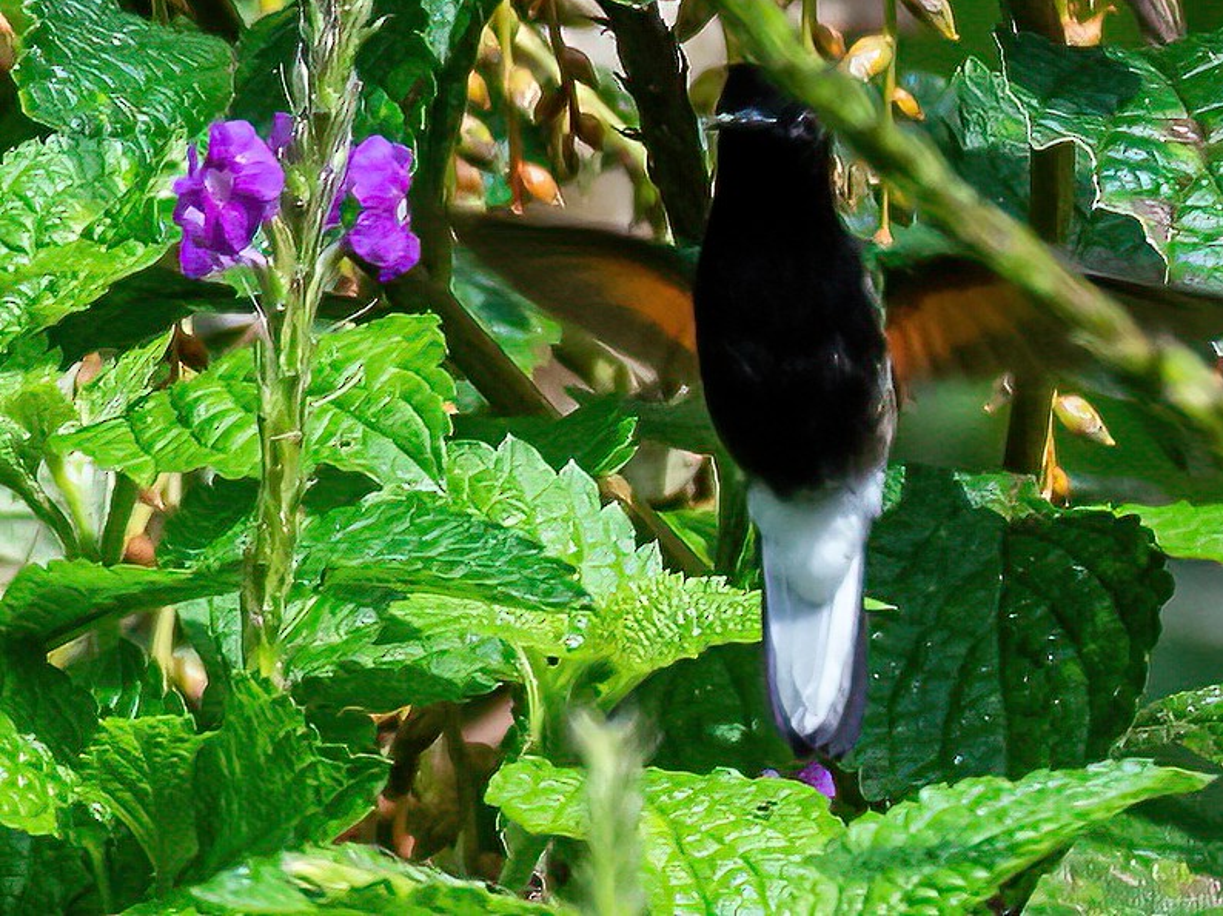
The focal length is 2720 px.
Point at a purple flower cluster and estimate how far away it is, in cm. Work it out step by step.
Location: (261, 183)
Endpoints: (174, 193), (405, 205)
Apparent size = sqrt((405 - 174)^2 + (205 - 193)^2) = 231 px
Real size ≈ 2.4 cm
Depth = focal length * real size / apparent size = 2720 * 2.4 / 231 = 28.3 cm
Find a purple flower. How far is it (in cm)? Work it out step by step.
Location: (225, 197)
Endpoints: (199, 276), (248, 123)
Apparent size = sqrt((248 - 199)^2 + (276 - 123)^2) = 161 px
Real size ≈ 1.6 cm
Depth = focal length * real size / apparent size = 2720 * 1.6 / 161 = 27.0 cm
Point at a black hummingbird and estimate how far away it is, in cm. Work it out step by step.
Location: (800, 367)
Endpoints: (720, 102), (861, 718)
Apparent size = sqrt((861 - 720)^2 + (718 - 102)^2) = 632 px
Real size ≈ 7.9 cm
Depth = focal length * real size / apparent size = 2720 * 7.9 / 632 = 34.0 cm
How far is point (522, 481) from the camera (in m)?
0.303
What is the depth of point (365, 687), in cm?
28.2
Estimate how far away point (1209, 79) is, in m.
0.314
